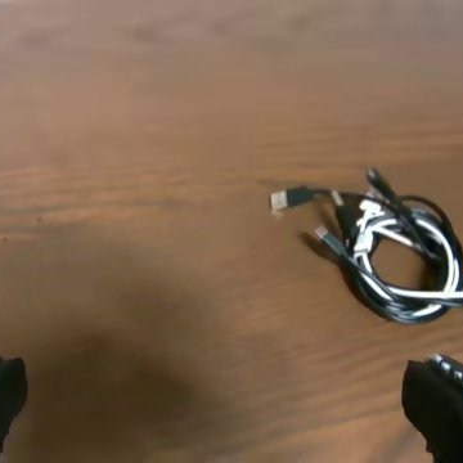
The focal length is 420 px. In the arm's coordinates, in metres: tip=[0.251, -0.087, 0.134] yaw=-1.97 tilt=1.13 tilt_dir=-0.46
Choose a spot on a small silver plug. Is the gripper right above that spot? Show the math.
Small silver plug: pixel (288, 199)
Going straight down, the gripper lands: below the picture
Error right in the picture: about 0.073 m
Error up in the picture: about 0.190 m
Picture right, in the arm's axes = (cos(yaw), sin(yaw)) = (cos(-1.97), sin(-1.97)) = (-0.389, -0.921)
Picture up, in the arm's axes = (-sin(yaw), cos(yaw)) = (0.921, -0.389)
Move = error right * picture right + error up * picture up = 0.073 * (-0.389, -0.921) + 0.190 * (0.921, -0.389) = (0.147, -0.141) m
Goal = tip + move = (0.251, -0.087) + (0.147, -0.141) = (0.398, -0.228) m
Length of the move = sqrt(0.147^2 + (-0.141)^2) = 0.204 m
Lined up (within 0.02 m)? 0.204 >= 0.02, so no
